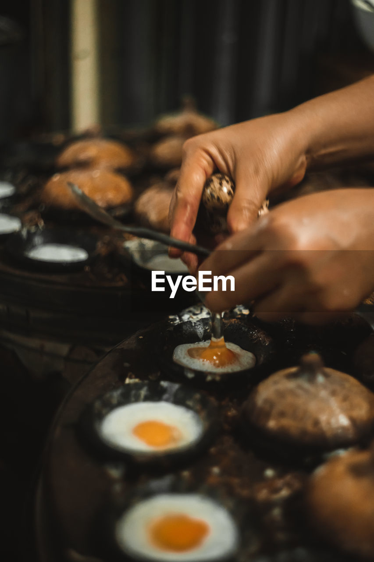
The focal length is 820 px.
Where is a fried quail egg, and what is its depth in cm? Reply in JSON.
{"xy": [151, 427], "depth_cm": 41.8}
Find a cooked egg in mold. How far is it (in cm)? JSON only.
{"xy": [150, 421], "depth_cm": 42.1}
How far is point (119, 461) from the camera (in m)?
0.398
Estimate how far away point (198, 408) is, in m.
0.427
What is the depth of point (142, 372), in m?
0.471
